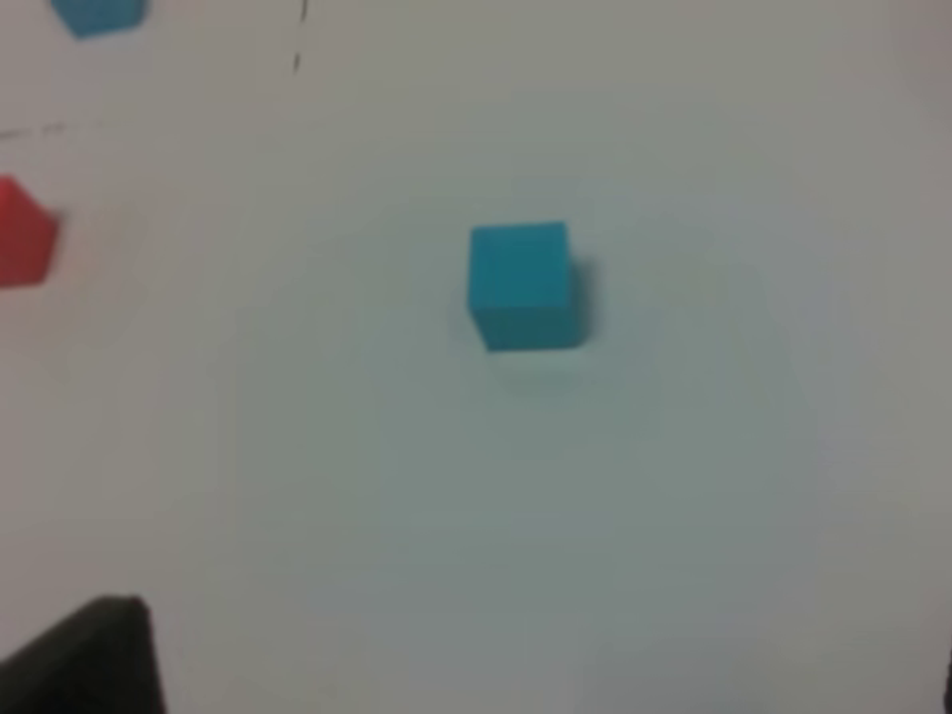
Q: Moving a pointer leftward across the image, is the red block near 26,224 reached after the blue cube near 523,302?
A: yes
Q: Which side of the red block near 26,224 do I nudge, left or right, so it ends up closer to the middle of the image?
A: left
